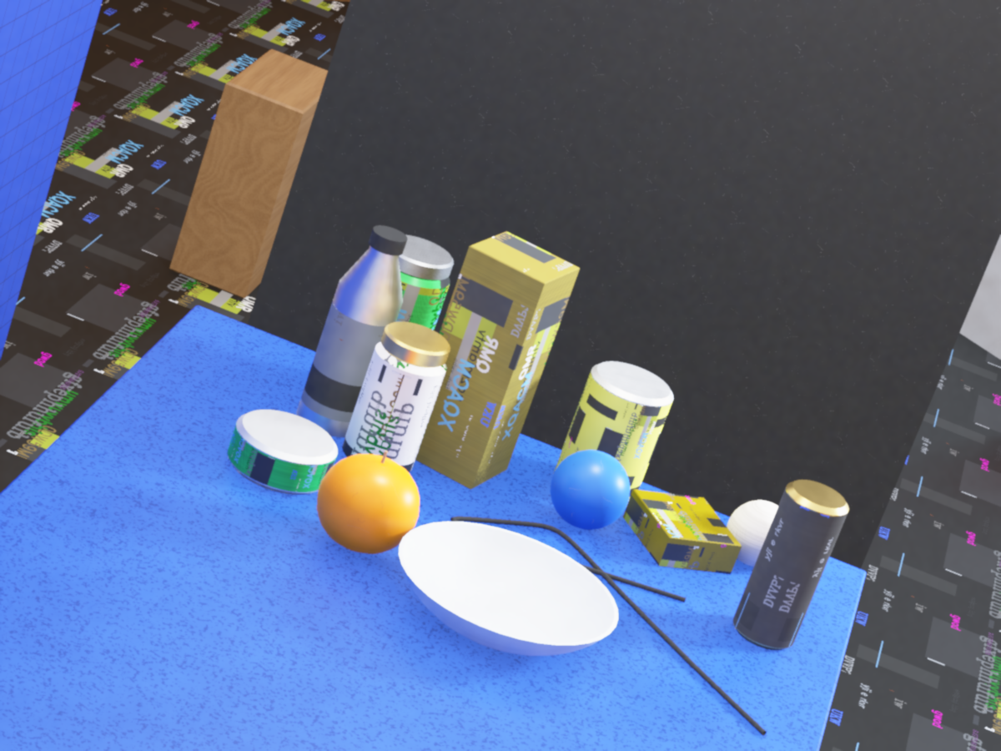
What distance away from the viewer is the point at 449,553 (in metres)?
2.340

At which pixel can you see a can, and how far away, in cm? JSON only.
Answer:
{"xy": [790, 564], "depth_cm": 237.8}

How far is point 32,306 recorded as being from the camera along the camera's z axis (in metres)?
4.901

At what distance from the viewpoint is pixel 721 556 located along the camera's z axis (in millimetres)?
2506

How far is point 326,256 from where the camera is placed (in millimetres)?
2973

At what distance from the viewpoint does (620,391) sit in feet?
8.239

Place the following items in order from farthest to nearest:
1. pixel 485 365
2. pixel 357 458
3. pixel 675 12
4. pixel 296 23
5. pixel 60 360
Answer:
pixel 296 23, pixel 60 360, pixel 675 12, pixel 485 365, pixel 357 458

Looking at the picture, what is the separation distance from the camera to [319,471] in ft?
7.832

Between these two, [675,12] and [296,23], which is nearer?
[675,12]

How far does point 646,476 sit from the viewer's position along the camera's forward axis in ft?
9.757

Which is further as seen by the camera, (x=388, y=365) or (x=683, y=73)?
(x=683, y=73)

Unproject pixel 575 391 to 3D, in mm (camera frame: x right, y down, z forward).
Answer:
(74, 16, 2962)

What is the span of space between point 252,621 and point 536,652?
216mm

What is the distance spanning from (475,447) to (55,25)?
499 millimetres

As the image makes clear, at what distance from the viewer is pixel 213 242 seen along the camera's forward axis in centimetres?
518.9

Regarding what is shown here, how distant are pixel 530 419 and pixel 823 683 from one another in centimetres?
66.7

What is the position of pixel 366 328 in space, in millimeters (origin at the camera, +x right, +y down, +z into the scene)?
(-111, -39, 2474)

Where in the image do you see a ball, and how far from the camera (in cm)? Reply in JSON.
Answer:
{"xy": [590, 490], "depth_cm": 246.6}

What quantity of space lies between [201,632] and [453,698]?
0.623 feet
